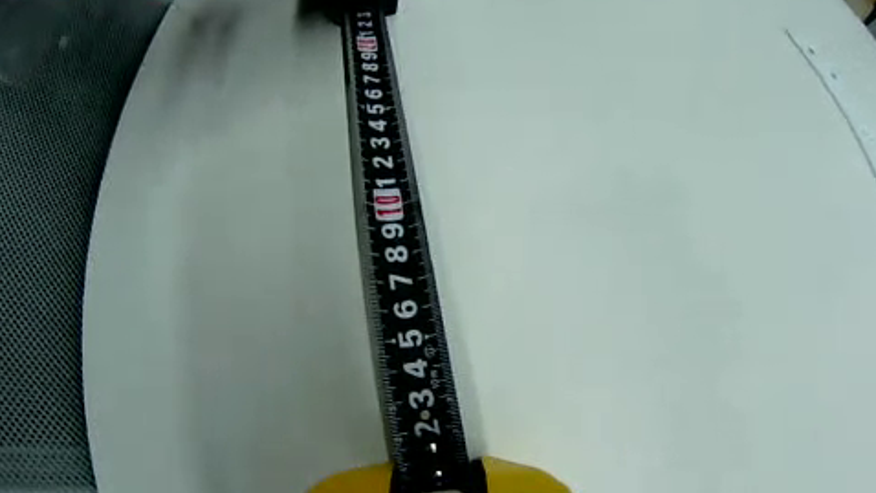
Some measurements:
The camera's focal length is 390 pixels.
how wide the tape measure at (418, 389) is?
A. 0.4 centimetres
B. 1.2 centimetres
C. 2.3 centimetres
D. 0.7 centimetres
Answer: C
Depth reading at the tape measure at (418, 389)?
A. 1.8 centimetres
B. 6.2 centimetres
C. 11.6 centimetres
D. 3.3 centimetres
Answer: C
